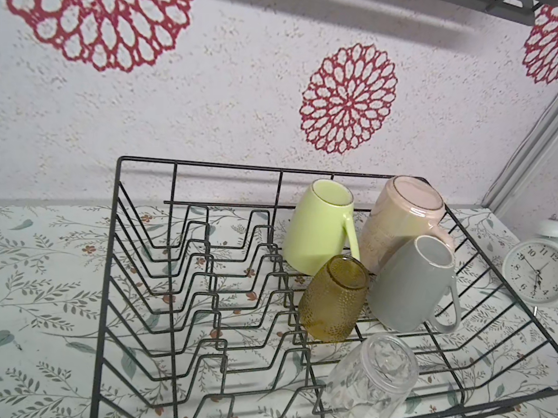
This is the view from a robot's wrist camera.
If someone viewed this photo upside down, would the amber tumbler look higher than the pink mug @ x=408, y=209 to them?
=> yes
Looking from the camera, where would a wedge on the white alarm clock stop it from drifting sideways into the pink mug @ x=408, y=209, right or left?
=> left
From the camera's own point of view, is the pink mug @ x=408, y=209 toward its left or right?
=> right
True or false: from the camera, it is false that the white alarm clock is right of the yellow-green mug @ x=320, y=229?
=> false
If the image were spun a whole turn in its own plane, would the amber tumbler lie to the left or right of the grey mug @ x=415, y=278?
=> left
